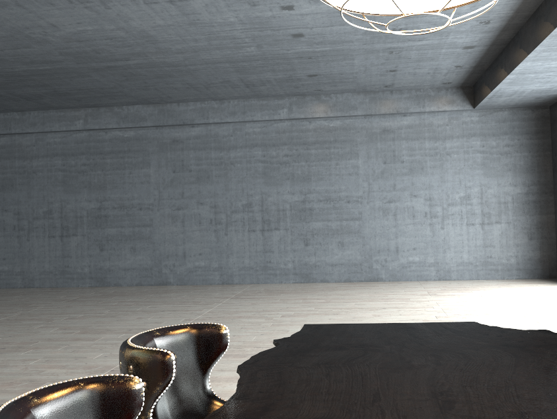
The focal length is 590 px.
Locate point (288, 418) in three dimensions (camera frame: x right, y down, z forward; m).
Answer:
(0.03, 0.59, 1.66)

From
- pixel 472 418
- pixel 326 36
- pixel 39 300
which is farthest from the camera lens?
pixel 39 300

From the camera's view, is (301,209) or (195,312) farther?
(301,209)

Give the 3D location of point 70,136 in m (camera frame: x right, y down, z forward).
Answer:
(-5.12, -1.79, 14.50)

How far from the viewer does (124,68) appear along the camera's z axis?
10748mm

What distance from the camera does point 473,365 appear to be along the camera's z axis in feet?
7.08

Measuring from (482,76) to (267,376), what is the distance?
1125cm

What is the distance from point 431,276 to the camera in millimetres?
13200

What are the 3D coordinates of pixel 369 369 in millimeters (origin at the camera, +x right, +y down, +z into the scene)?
(333, 587, 2157)

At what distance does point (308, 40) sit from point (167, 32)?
2218mm

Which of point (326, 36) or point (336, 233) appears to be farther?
point (336, 233)

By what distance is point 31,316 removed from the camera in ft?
32.5

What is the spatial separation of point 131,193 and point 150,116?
6.24 ft

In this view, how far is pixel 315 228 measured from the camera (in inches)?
535

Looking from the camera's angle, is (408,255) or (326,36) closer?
(326,36)

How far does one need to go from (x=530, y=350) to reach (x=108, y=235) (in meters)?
13.0

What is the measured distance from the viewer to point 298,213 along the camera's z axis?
13656mm

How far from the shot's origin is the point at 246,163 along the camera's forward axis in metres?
13.9

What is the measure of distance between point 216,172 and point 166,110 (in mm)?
1884

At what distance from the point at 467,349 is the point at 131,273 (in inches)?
497

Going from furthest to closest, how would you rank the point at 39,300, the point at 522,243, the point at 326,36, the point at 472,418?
1. the point at 522,243
2. the point at 39,300
3. the point at 326,36
4. the point at 472,418

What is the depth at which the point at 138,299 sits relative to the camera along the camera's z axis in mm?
11679

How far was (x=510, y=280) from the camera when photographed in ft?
41.5
